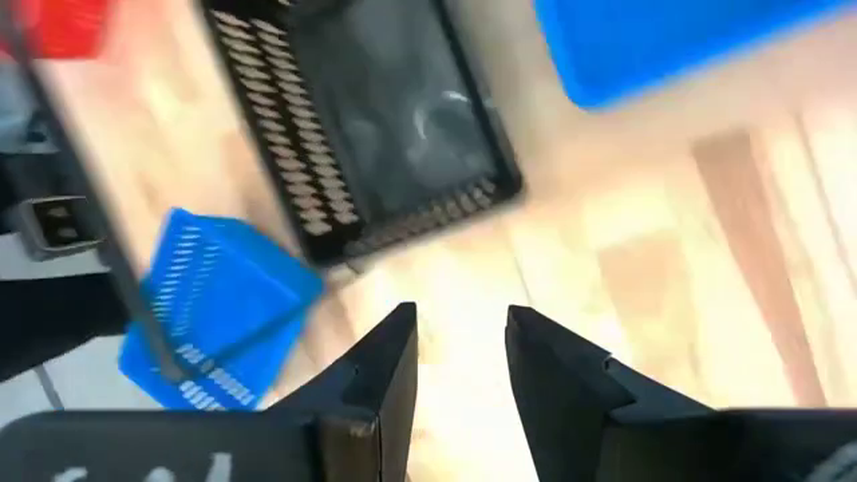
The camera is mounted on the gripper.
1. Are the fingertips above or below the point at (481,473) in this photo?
above
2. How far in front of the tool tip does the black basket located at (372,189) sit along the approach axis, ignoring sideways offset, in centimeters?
about 18.0 cm
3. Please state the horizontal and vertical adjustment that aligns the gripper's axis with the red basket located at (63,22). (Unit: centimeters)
26.7 cm to the left, then 9.8 cm up
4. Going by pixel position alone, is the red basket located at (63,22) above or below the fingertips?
above
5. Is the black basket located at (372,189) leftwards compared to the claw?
yes
